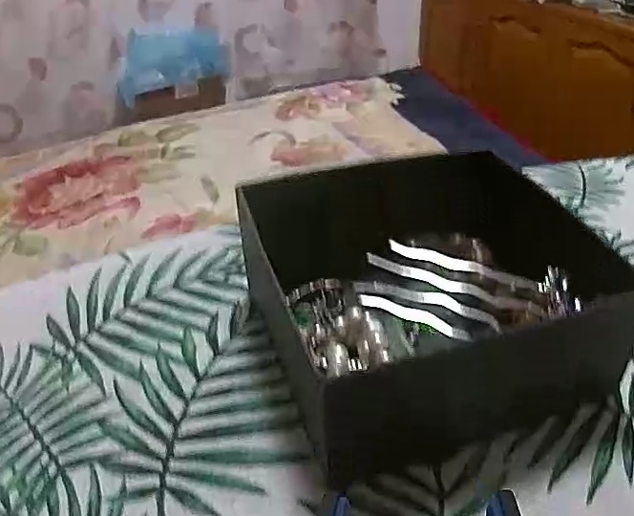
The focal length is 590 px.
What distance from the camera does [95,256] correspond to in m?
0.87

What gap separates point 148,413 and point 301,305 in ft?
0.26

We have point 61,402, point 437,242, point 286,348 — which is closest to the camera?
point 286,348

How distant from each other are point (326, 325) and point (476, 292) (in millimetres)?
63

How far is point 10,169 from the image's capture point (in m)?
1.20

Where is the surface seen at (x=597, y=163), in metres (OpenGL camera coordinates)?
(0.199, 0.075, -0.390)

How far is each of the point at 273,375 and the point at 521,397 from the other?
10.1 centimetres

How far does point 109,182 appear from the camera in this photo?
3.582 feet

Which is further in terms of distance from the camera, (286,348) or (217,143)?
(217,143)

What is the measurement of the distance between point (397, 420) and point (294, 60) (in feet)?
6.81

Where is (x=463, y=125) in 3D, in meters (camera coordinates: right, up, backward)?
(0.307, 0.294, -1.229)

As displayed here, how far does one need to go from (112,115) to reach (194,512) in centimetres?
200.3

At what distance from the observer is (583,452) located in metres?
0.19

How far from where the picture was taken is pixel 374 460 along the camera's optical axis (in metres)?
0.18

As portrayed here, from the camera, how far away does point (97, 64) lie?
1.87m

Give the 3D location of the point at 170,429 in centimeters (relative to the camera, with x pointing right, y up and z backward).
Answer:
(-5.8, -6.4, -21.6)

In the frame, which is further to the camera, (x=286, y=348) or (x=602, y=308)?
(x=286, y=348)

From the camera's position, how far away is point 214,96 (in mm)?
1865

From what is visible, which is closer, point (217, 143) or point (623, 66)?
point (217, 143)

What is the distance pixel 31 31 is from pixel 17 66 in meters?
0.12

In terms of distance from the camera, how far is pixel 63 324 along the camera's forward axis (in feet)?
0.90

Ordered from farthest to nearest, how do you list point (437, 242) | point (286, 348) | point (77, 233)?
1. point (77, 233)
2. point (437, 242)
3. point (286, 348)

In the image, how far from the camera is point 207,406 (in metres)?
0.23
